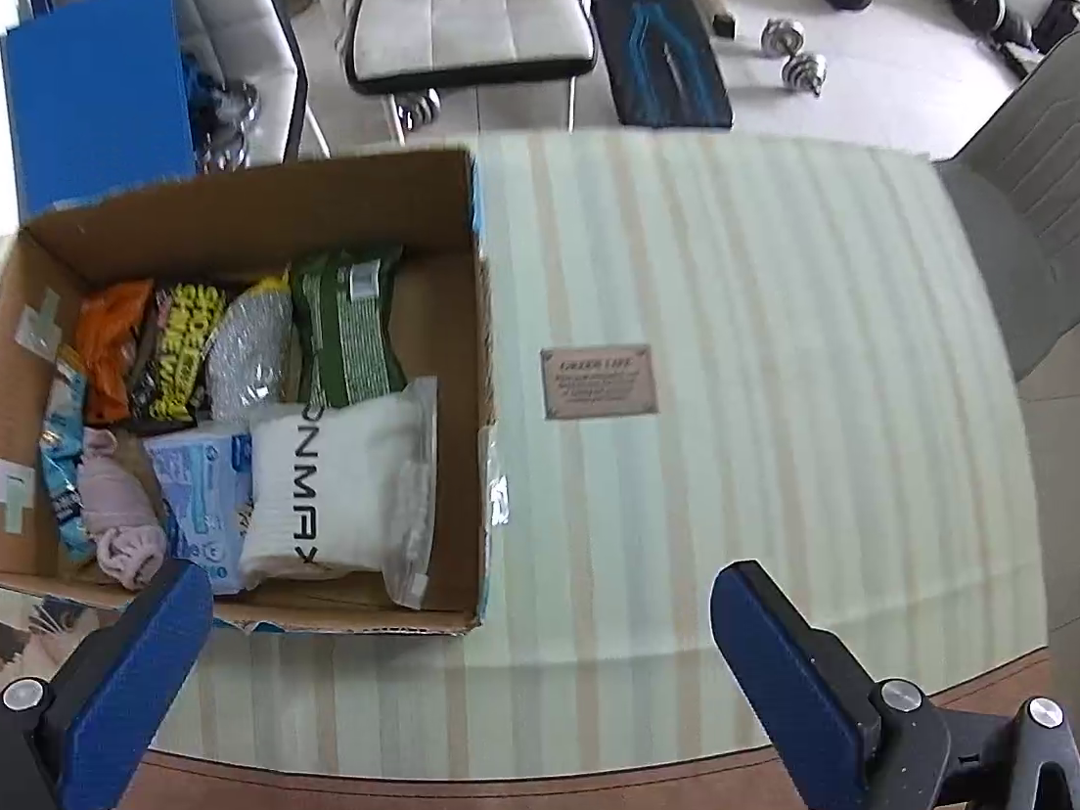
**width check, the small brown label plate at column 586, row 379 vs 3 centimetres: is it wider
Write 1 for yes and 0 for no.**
1

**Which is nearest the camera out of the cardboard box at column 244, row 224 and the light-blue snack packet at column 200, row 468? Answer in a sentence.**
Looking at the cardboard box at column 244, row 224 and the light-blue snack packet at column 200, row 468, what sits nearer the lens is the light-blue snack packet.

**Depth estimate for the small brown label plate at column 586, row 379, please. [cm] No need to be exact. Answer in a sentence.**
In this image, the depth of the small brown label plate at column 586, row 379 is roughly 39 centimetres.

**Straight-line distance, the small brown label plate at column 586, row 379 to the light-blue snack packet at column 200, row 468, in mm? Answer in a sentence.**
A string stretched from the small brown label plate at column 586, row 379 to the light-blue snack packet at column 200, row 468 would measure 248 millimetres.

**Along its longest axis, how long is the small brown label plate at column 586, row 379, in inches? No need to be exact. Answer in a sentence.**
The longest visible dimension of the small brown label plate at column 586, row 379 is 3 inches.

